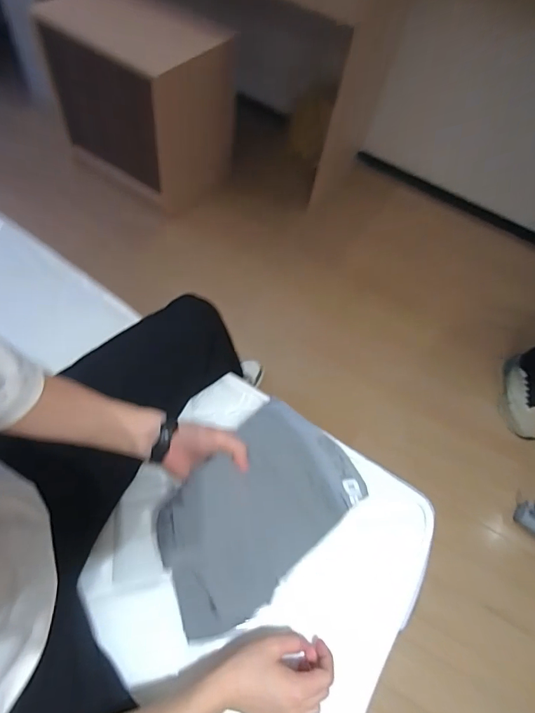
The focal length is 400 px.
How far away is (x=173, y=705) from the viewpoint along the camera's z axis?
401 millimetres

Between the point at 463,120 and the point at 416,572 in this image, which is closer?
the point at 416,572

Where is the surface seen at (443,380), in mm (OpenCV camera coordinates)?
(571, 79, 1301)

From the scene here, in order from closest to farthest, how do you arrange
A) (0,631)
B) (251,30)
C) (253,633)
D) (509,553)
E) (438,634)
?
(0,631) → (253,633) → (438,634) → (509,553) → (251,30)

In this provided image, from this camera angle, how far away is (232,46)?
114.4cm

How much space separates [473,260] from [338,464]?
1.397 meters

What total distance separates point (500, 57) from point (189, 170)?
45.54 inches

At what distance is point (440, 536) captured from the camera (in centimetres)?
107.7

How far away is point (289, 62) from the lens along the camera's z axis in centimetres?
145.9

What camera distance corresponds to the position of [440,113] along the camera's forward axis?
1562 millimetres

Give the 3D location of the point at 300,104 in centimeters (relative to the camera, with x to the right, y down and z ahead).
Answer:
(13.5, -103.7, 165.3)

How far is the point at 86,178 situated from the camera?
5.110 feet

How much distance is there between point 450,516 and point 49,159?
6.128ft

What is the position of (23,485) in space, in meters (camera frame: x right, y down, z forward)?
(-0.284, 0.150, 0.469)

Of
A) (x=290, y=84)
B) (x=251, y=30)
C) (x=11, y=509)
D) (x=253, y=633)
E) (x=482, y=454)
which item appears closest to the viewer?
(x=11, y=509)

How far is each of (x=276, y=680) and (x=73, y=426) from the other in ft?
1.163

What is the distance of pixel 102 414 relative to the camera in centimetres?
46.8

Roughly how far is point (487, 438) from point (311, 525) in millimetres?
942

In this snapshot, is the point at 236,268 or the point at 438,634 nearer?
the point at 438,634

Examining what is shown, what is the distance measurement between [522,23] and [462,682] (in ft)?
6.119

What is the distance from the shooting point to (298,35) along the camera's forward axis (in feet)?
4.319

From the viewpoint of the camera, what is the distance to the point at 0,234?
784mm

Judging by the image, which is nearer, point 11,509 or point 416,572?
point 11,509
